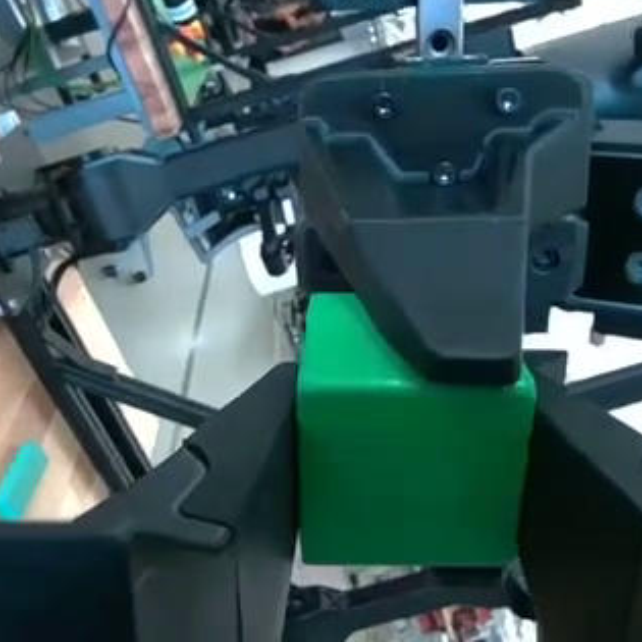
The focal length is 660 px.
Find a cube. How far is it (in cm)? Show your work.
Pixel: (414, 441)
Opposite edges: (297, 428), (530, 432)
Span in the image = √((530 - 297)² + (432 - 428)²) = 233 px
Actual span ≈ 3.0 cm
Depth = focal length × actual span / span in the image = 660 × 3.0 / 233 = 8.5 cm
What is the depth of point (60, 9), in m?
2.517
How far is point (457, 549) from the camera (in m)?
0.093
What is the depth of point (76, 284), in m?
0.735
